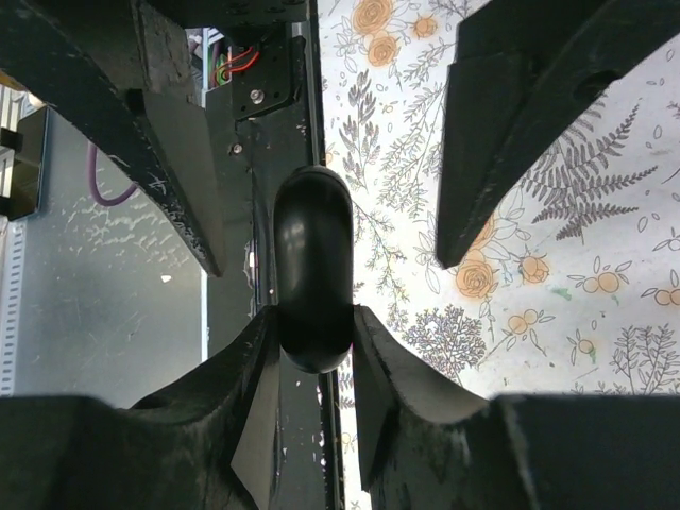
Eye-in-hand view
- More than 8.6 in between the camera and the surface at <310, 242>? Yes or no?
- no
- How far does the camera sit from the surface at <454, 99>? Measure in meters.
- about 0.137 m
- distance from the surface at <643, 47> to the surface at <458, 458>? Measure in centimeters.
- about 8.3 cm
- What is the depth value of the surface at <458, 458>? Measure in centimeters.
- about 4.5 cm
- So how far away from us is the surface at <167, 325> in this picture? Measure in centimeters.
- about 46.3 cm
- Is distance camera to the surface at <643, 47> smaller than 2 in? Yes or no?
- no
